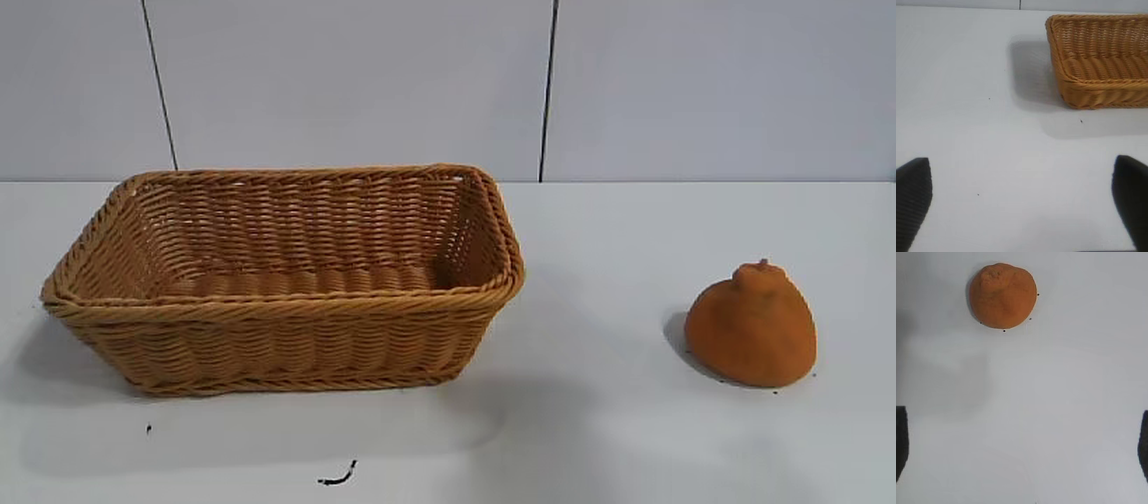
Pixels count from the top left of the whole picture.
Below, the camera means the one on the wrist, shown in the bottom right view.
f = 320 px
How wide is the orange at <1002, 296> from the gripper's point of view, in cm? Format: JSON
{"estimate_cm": 8.9}
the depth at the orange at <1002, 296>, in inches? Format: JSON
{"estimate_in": 14.9}
